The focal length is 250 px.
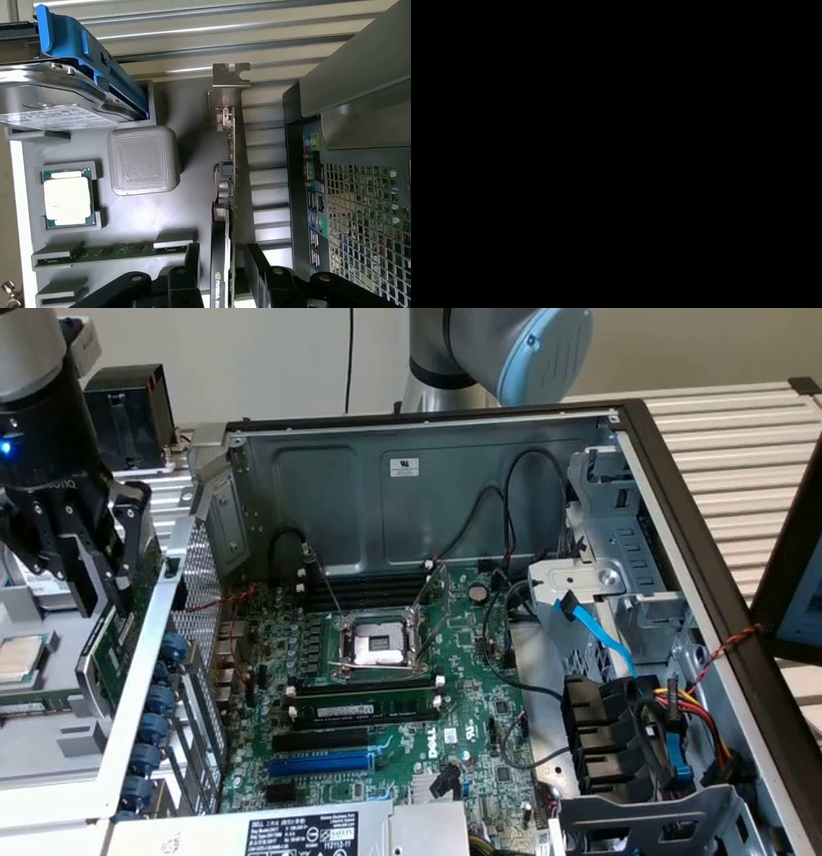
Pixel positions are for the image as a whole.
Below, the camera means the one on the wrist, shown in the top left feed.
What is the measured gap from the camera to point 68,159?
25.0 cm

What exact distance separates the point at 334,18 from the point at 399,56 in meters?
0.194

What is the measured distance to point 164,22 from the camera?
25.6 cm

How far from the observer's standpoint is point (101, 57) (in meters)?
0.127

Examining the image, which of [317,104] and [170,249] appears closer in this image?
[317,104]

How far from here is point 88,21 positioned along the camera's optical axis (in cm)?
25.6

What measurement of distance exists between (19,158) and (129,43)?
159mm

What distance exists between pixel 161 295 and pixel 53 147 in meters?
0.217

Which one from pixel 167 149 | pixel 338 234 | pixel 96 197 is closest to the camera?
pixel 167 149

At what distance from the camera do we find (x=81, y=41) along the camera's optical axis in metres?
0.102

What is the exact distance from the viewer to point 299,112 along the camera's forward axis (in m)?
0.208

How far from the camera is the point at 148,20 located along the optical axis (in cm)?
25.6

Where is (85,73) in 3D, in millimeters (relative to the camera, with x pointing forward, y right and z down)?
(116, -55, -39)

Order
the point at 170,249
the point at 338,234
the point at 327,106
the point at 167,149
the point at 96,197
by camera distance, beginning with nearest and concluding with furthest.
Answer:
the point at 167,149
the point at 327,106
the point at 338,234
the point at 170,249
the point at 96,197

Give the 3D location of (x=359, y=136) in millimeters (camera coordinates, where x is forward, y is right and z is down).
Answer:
(156, 96, -12)

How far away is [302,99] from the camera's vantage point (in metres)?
0.198

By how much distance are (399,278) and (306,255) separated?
11.6 centimetres

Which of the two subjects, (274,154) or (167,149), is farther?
(274,154)

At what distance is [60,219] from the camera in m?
0.237

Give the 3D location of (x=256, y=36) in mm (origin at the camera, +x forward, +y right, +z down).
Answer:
(255, 52, -122)

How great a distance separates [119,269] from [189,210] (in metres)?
0.090

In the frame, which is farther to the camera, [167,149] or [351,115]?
[351,115]

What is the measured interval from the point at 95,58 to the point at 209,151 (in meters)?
0.151
